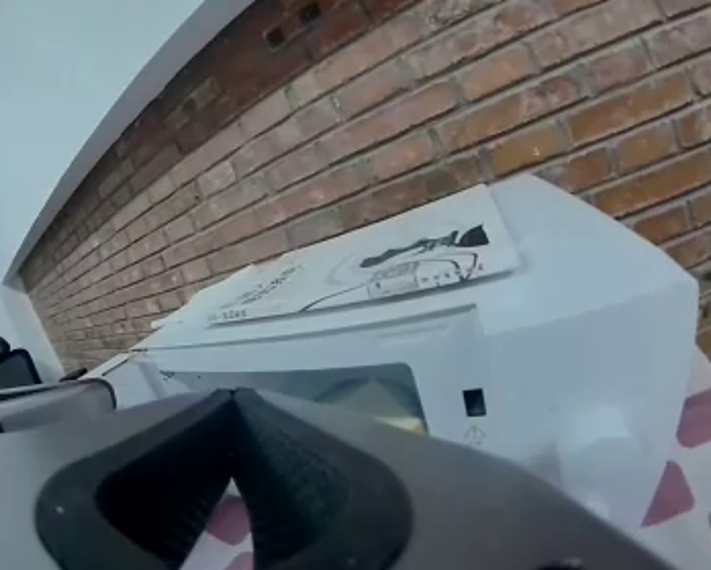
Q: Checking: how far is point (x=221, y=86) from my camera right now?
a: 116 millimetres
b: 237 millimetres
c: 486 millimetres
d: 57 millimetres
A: c
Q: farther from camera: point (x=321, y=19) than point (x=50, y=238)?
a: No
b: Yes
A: a
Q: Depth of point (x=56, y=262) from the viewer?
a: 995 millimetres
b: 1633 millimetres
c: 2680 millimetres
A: a
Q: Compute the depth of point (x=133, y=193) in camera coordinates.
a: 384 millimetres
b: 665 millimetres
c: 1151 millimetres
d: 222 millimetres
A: b
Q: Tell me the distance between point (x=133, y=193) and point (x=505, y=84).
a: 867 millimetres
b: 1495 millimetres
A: a
